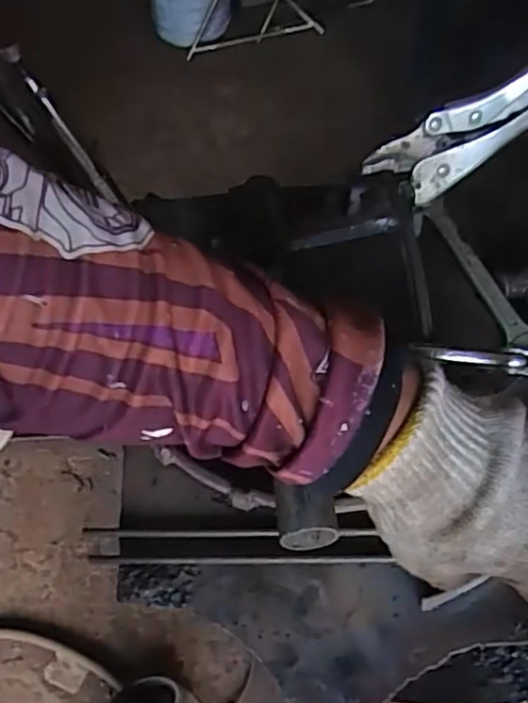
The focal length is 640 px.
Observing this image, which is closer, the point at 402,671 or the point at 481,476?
the point at 481,476

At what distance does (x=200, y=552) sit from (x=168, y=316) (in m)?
0.194

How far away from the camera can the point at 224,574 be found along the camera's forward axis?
1.185 ft

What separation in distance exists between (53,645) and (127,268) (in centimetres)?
112.9

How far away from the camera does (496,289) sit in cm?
47.3

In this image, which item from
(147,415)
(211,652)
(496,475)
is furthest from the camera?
(211,652)

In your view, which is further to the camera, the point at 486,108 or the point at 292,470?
the point at 486,108

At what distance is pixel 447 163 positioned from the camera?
0.391 meters

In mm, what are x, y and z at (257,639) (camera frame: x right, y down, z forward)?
(-3, 156, 339)

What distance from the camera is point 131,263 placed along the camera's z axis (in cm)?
21.8

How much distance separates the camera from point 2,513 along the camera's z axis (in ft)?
4.339

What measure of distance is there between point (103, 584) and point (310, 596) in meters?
0.960

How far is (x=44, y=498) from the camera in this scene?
133.2 cm

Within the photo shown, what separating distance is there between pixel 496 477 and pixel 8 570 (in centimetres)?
120.3

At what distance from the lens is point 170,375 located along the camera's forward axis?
0.730 feet

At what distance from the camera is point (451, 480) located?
259 millimetres

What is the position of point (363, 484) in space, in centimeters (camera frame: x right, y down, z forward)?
(4.1, 5.5, 25.7)

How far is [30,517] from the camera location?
1308mm

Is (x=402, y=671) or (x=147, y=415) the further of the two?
(x=402, y=671)

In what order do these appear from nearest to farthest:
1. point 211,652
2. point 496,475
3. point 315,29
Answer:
point 496,475 → point 211,652 → point 315,29

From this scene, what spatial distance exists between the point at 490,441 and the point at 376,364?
7.3 cm

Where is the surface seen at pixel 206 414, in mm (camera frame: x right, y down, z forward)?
(-20, 23, 233)
